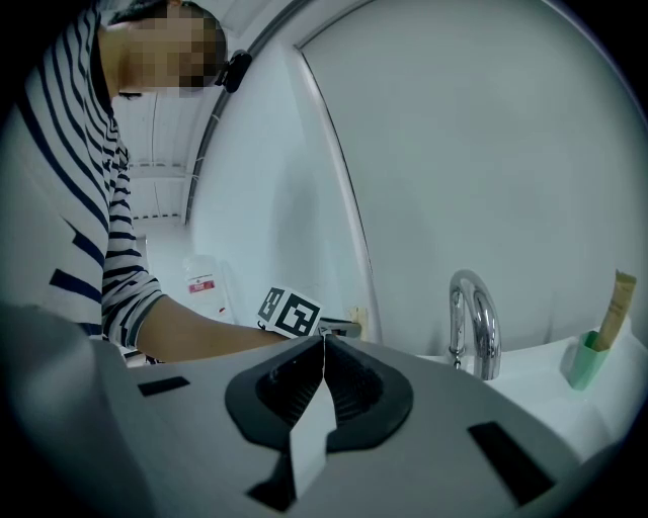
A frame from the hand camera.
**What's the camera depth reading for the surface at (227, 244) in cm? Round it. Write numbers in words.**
ninety-one centimetres

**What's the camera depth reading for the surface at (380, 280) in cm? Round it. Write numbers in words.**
forty-seven centimetres

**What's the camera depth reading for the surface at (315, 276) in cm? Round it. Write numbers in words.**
forty-three centimetres

